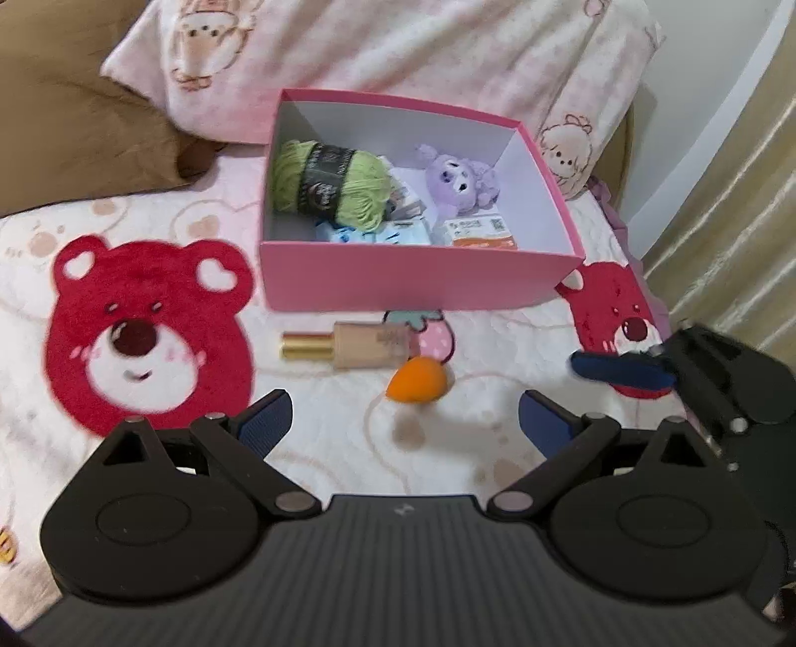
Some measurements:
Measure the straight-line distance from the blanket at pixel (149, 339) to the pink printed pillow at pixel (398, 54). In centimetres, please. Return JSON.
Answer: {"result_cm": 38.0}
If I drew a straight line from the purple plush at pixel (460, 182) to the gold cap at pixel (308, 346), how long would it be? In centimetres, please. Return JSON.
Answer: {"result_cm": 25.8}
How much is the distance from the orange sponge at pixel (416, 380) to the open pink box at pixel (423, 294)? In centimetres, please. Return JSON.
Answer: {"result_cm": 7.9}
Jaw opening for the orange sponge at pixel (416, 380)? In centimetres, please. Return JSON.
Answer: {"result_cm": 4.7}
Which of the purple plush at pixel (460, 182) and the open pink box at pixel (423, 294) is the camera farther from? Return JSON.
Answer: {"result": "purple plush"}
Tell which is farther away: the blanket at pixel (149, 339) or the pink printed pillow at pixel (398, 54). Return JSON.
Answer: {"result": "pink printed pillow"}
